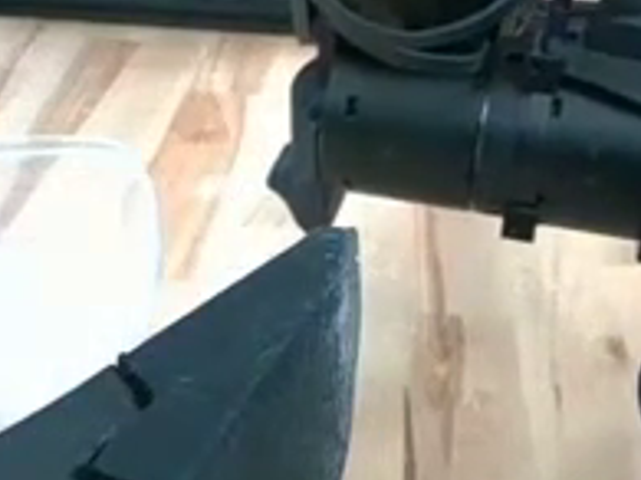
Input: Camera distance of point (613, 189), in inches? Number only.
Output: 11.4
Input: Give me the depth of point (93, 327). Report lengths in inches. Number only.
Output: 16.2
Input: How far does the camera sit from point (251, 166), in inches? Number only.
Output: 21.8
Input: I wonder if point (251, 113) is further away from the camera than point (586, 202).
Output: yes
